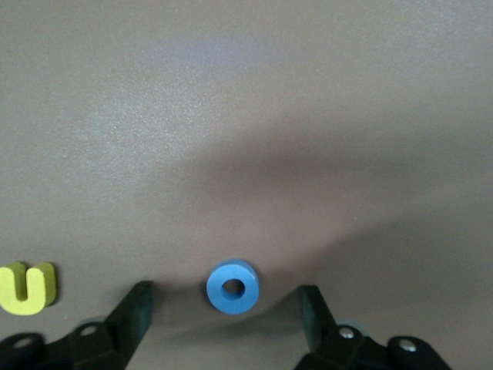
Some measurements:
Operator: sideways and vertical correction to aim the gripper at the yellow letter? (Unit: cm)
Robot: Left by 9.9 cm, up by 0.9 cm
